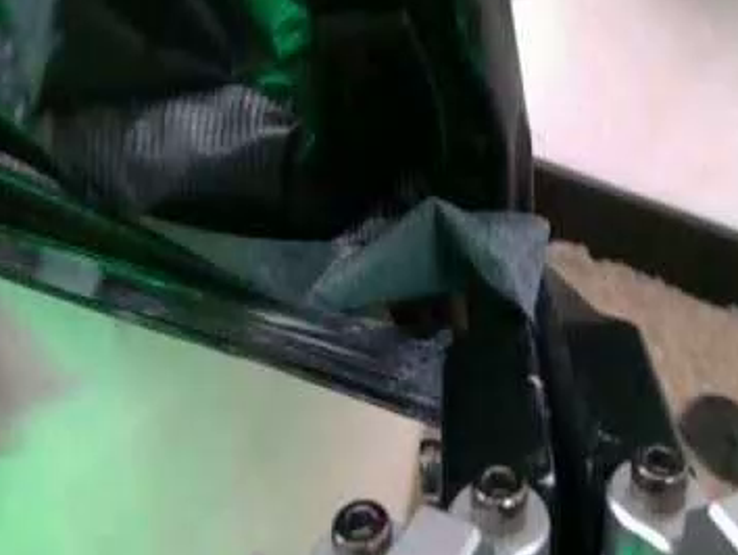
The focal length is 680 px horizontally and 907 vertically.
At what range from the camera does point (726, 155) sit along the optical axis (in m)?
0.47

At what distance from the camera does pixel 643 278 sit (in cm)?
51.7

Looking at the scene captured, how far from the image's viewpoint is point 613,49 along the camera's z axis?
0.47 metres

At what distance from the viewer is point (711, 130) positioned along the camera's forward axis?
0.47 metres

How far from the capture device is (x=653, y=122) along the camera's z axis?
18.95 inches

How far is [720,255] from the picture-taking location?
49.6cm

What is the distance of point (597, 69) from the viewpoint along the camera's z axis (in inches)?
18.99

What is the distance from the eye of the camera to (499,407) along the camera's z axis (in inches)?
3.96

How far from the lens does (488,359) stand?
0.11 m
